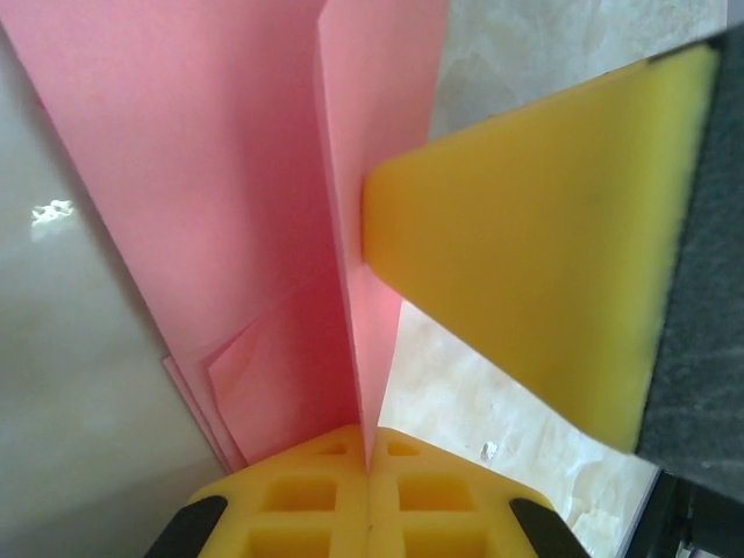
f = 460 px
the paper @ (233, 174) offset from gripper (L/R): left 2.2 cm
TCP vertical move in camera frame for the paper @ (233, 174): up
